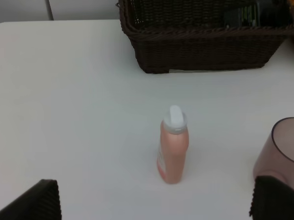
the pink white-capped bottle at (173, 152) approach depth from fingertips	20cm
L/R offset from the fingertips to the pink white-capped bottle at (173, 152)	3cm right
lateral move to align with the dark brown basket at (198, 48)	8cm right
